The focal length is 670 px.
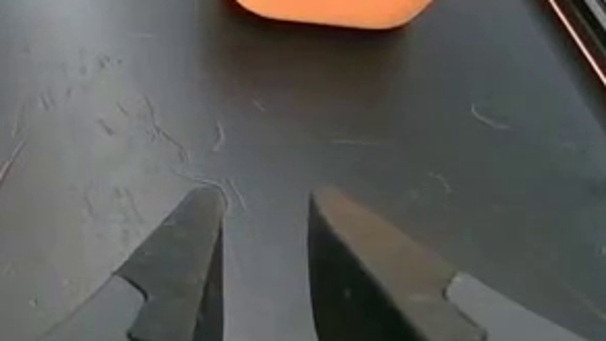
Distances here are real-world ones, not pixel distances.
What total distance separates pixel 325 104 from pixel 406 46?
7.1 centimetres

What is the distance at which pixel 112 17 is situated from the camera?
38.3 cm

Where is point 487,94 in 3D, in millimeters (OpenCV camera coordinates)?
(109, -47, 426)

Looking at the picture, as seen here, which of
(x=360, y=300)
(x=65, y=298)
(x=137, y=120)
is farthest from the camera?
(x=137, y=120)

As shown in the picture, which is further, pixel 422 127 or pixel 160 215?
pixel 422 127

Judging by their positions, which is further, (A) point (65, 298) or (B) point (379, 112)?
(B) point (379, 112)

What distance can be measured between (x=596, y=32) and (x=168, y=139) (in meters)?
0.282

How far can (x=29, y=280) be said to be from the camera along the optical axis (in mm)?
311

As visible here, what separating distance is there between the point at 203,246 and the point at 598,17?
0.433 meters

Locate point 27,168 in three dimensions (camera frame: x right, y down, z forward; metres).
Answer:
(-0.142, -0.001, 0.332)

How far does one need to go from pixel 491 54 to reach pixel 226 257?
0.717ft

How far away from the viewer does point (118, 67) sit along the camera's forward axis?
0.370m

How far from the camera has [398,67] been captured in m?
0.419

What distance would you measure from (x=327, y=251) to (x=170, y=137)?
279mm

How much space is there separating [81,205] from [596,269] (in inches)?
10.87

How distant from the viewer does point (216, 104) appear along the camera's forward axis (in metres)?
0.376

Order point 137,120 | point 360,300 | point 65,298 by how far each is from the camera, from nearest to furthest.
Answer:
1. point 360,300
2. point 65,298
3. point 137,120

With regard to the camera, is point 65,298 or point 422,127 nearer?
point 65,298

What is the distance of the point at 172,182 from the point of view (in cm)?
35.0

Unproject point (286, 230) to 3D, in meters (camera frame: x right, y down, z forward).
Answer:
(-0.010, 0.031, 0.356)

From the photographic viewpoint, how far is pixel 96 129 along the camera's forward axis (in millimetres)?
351

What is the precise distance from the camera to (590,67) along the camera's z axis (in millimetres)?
455

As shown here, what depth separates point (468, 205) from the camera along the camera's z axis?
1.281 feet
